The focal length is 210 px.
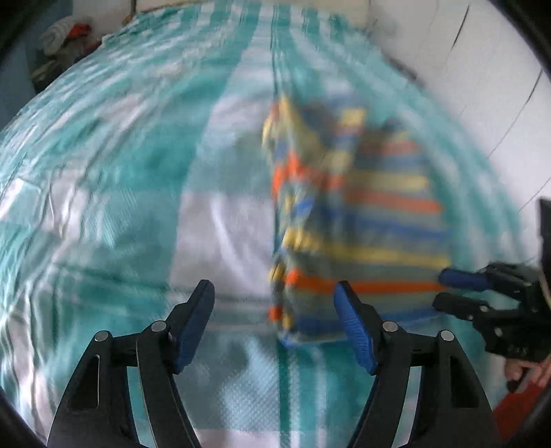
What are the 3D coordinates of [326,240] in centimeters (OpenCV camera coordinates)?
(3.8, 0.9, 14.7)

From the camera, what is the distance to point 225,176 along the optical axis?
167 mm

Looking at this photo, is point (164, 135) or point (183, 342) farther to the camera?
point (164, 135)

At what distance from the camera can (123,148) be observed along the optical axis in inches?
6.54

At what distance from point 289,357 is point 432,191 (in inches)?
9.47

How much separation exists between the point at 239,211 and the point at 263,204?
2.0cm

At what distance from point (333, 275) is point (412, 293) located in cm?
7.3

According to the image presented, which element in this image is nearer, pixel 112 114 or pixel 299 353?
pixel 299 353

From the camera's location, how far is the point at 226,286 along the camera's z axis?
0.129 meters

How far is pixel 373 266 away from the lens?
0.144m

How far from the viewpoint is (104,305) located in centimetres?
9.9

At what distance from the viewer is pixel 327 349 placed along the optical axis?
113 millimetres

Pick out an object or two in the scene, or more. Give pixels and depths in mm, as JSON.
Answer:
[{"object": "teal checked bed", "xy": [114, 179], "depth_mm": 146}]

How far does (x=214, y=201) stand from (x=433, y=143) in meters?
0.394

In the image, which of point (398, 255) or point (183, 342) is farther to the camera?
point (398, 255)

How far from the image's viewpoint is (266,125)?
19.9 cm

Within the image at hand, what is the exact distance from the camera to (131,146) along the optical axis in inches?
6.60

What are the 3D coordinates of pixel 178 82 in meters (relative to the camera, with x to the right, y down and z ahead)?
(-0.148, -0.230, 0.252)
